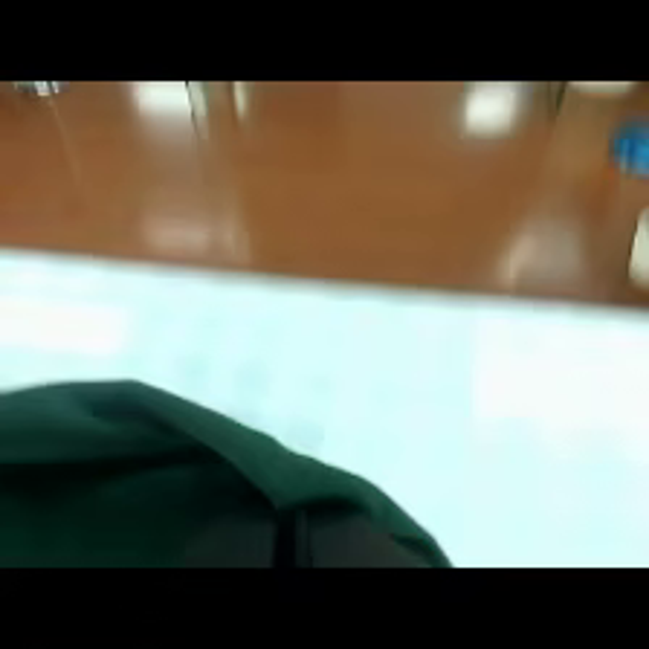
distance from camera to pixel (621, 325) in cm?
79.6 cm from the camera.

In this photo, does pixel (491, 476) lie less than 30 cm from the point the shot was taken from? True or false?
False.

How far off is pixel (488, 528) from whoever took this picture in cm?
Around 65.3 cm.

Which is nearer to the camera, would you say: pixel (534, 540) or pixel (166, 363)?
Pixel (534, 540) is nearer the lens.

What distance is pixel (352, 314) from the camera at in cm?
Estimated at 83.3 cm.

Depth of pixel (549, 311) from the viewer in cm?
Roughly 81.9 cm.

